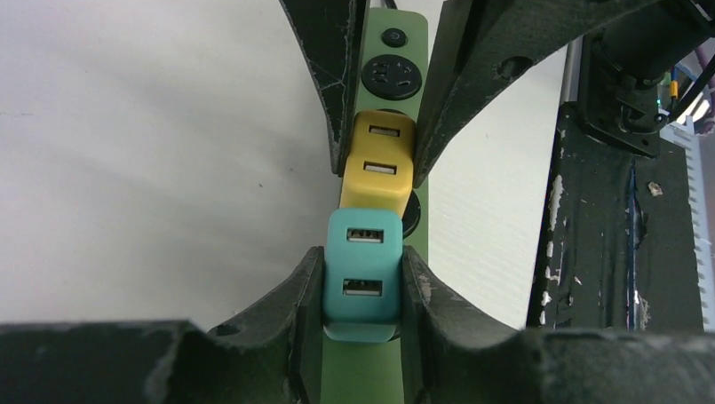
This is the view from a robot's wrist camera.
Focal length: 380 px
Compute the norm of the vector from the spot at (146, 291) to the spot at (413, 97). [mm] Digits only.

174

is the spot at (146, 291) closer than 450 millimetres to the camera
Return a boolean.

true

For this image, determine the depth of the spot at (538, 102). [mm] Digits only.

301

which is nearer, the spot at (362, 369) or the spot at (413, 97)

spot at (362, 369)

Now determine: the spot at (211, 103) or the spot at (678, 36), which is farther from the camera?

spot at (678, 36)

